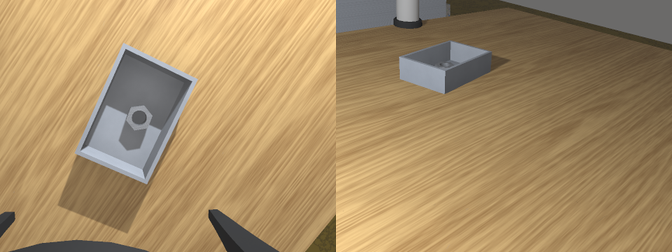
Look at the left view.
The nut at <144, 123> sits 27.9 cm from the gripper's fingertips.
